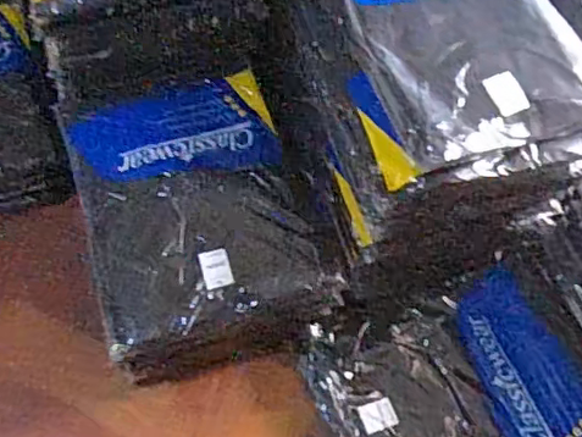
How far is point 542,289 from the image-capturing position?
2.528 feet

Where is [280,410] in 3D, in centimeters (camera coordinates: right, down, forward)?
(-1.3, 19.6, 73.2)

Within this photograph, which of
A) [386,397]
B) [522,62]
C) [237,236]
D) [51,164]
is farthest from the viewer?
[51,164]

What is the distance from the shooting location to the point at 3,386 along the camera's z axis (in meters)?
0.741

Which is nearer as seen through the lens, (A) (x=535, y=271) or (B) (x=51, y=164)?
(A) (x=535, y=271)

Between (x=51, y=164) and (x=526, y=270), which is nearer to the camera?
(x=526, y=270)

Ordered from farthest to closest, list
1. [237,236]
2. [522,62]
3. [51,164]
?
[51,164] > [237,236] > [522,62]

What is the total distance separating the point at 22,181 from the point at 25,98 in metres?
0.112

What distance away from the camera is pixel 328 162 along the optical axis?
729 millimetres

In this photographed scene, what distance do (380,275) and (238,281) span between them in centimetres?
17.7

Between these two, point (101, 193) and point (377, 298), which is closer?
point (101, 193)

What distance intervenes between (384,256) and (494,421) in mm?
192

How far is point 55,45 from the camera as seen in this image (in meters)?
0.652

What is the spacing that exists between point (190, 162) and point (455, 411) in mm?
368

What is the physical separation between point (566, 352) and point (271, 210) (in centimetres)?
34.8

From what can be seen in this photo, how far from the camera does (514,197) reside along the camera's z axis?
0.727 metres

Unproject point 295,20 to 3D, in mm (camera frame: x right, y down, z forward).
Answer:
(5, -211, 707)

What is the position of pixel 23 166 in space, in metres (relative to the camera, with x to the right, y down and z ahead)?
(-0.340, -0.066, 0.847)

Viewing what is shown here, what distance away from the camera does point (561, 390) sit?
739 mm

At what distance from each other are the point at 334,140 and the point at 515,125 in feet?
0.730

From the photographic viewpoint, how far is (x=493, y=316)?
0.763 meters

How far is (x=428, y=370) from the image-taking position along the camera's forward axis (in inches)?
29.17

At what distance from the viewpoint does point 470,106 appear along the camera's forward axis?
566 mm
